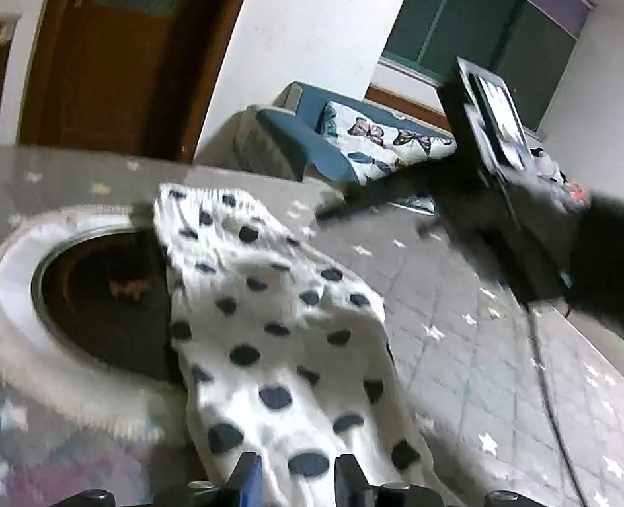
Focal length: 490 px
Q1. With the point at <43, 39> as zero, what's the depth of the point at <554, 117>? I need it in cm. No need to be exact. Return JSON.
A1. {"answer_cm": 192}

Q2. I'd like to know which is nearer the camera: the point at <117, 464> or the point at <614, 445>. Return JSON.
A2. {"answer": "point at <117, 464>"}

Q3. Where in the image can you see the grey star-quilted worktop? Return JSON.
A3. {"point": [494, 357]}

